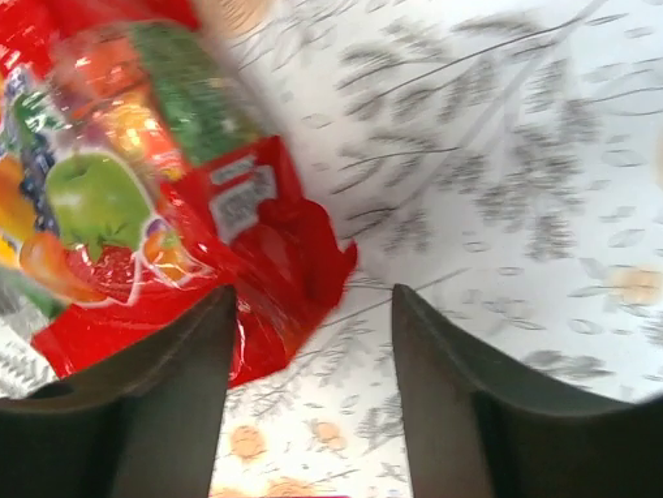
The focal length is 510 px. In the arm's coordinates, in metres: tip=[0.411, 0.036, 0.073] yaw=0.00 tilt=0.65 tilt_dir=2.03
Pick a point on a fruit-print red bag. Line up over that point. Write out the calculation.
Fruit-print red bag: at (80, 150)
Going straight down, the gripper lands at: (341, 262)
Gap right in the image ≈ -0.073 m
Gap up in the image ≈ 0.040 m
Image right, in the arm's axes = (cos(yaw), sin(yaw)) = (cos(0.00), sin(0.00)) = (1.000, 0.000)
Image up, in the arm's axes = (-sin(yaw), cos(yaw)) = (0.000, 1.000)
Move = gap right · image right + gap up · image up = -0.073 · (1.000, 0.000) + 0.040 · (0.000, 1.000) = (-0.073, 0.040) m
New position = tip + move = (0.411, 0.036) + (-0.073, 0.040) = (0.338, 0.076) m
Length of the move = √((-0.073)² + 0.040²) = 0.083 m
Lined up before the move (within 0.02 m)? 0.083 ≥ 0.02, so no
